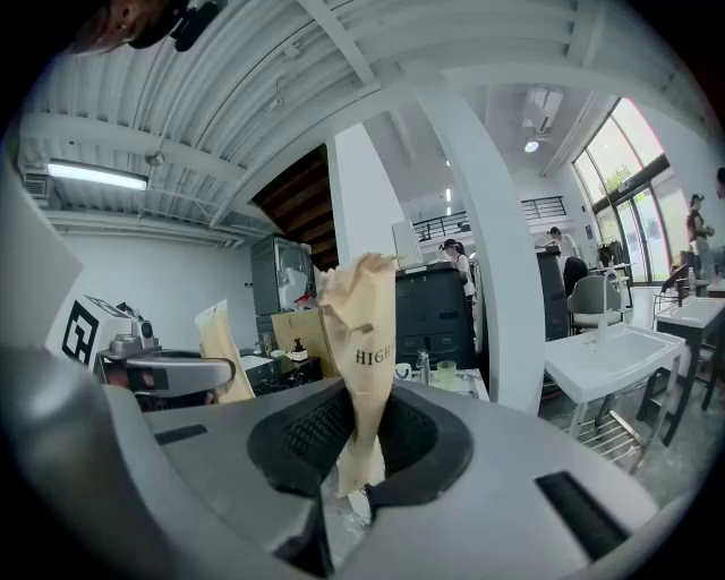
Q: Along the viewing direction, how far away is the cup at (446,372), in centimetres?
A: 61 centimetres
Q: What is the distance between the camera and the spot at (244,220), in centimetres?
A: 238 centimetres
Q: What's the depth to the spot at (414,337), in centimetres?
A: 103 centimetres
Q: Please report the distance between the lens and the spot at (244,261). Answer in centimetres.
A: 308 centimetres
